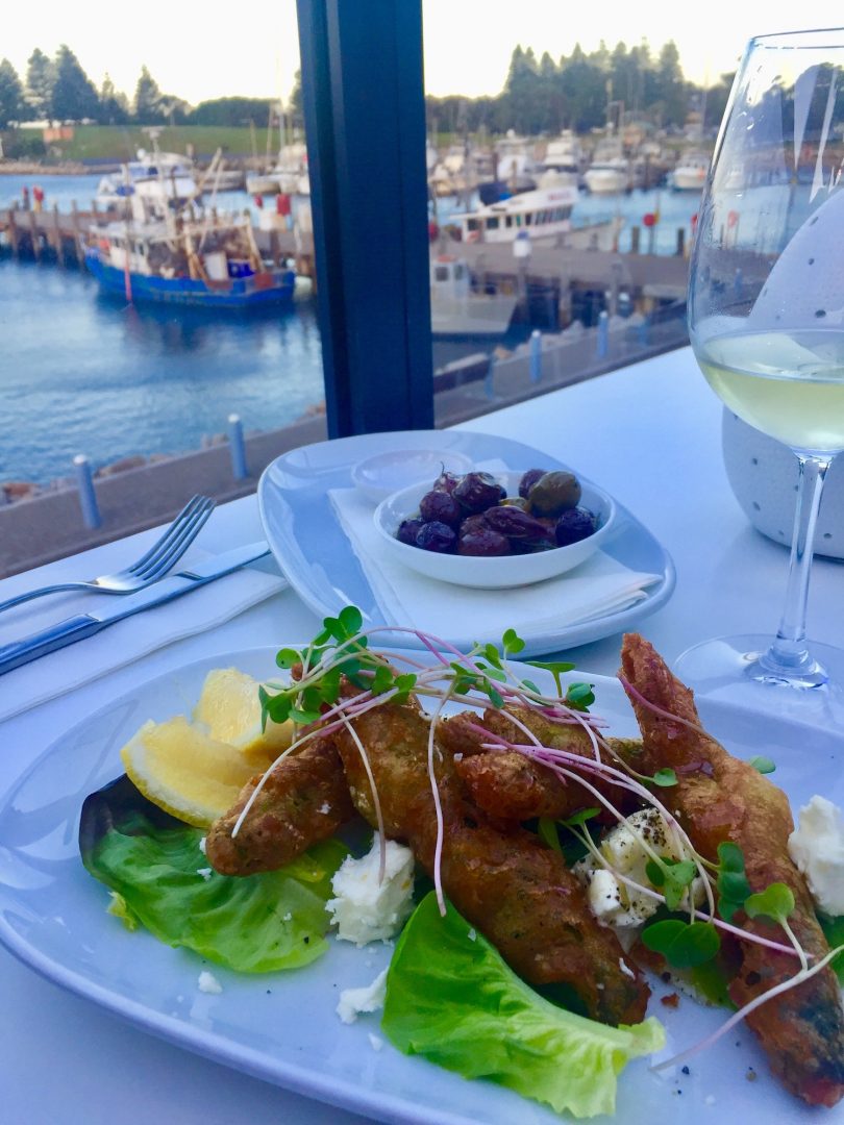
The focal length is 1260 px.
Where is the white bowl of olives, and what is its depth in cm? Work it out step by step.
Location: (495, 525)
Endpoints: (378, 530), (613, 521)
Size in pixels = √((613 - 378)² + (530 - 521)²) = 235 px
Actual size ≈ 11.9 cm
Distance from the camera = focal length × actual size / size in pixels = 1260 × 11.9 / 235 = 63.8 cm
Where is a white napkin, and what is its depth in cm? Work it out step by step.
Location: (483, 605)
Endpoints: (363, 567), (646, 596)
Size in pixels = √((646 - 363)² + (596 - 567)²) = 284 px
Actual size ≈ 14.1 cm
Distance from the camera = focal length × actual size / size in pixels = 1260 × 14.1 / 284 = 62.6 cm
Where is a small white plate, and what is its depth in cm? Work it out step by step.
Location: (342, 572)
Endpoints: (257, 501), (673, 575)
Size in pixels = √((673 - 257)² + (575 - 501)²) = 423 px
Actual size ≈ 22.5 cm
Distance from the camera = focal length × actual size / size in pixels = 1260 × 22.5 / 423 = 67.0 cm
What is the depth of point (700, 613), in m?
0.641
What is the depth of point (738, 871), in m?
0.519
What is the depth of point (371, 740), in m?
0.546
